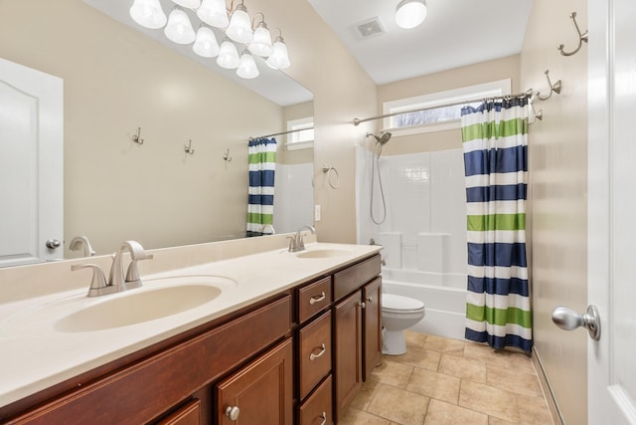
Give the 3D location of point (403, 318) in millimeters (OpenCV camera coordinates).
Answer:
(633, 783, 2084)

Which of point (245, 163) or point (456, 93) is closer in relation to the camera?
point (245, 163)

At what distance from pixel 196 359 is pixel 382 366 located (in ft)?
5.64

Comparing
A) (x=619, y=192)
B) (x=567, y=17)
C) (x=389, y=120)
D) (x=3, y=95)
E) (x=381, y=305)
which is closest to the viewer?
(x=619, y=192)

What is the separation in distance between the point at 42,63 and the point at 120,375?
0.95 meters

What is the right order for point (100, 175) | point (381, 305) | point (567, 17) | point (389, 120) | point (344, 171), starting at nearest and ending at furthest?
point (100, 175) < point (567, 17) < point (381, 305) < point (344, 171) < point (389, 120)

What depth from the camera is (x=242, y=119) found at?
5.24 feet

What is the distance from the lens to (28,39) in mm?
837

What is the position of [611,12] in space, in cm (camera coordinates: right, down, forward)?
(54, -36, 52)

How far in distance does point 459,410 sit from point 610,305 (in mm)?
1446

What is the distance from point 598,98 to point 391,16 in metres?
2.03

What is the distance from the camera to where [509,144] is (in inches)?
86.7

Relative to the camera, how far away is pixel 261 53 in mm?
1613

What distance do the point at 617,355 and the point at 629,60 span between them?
489 mm

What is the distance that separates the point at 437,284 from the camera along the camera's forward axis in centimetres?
289

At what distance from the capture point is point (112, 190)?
1028 mm

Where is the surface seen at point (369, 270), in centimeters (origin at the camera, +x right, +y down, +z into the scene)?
(32, 36, 175)

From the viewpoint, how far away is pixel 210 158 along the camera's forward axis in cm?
141

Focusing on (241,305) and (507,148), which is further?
(507,148)

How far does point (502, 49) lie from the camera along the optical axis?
258 cm

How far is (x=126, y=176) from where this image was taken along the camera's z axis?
107 cm

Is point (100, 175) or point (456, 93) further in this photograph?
point (456, 93)

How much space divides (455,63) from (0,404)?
3.50 metres
